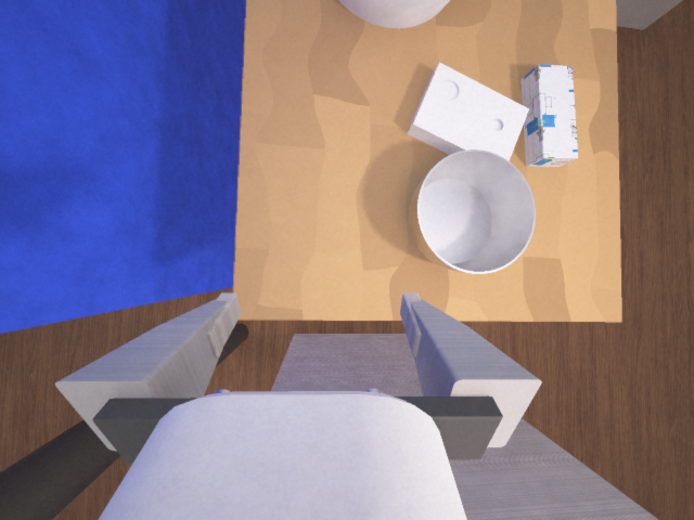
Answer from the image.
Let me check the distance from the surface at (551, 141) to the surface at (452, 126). 13.2 cm
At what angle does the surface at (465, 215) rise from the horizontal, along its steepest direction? 0 deg
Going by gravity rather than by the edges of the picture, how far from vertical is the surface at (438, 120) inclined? 90 deg
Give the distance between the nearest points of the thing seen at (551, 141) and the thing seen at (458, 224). 6.8 cm
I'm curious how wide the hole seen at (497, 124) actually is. 1.7 cm
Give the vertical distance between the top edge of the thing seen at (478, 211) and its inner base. 5.6 cm
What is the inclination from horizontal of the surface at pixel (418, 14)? 72 deg
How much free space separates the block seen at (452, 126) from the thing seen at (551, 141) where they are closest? 1.1 cm
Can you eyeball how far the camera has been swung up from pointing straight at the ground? 6 deg
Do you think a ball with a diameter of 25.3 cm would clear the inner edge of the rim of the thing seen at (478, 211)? no
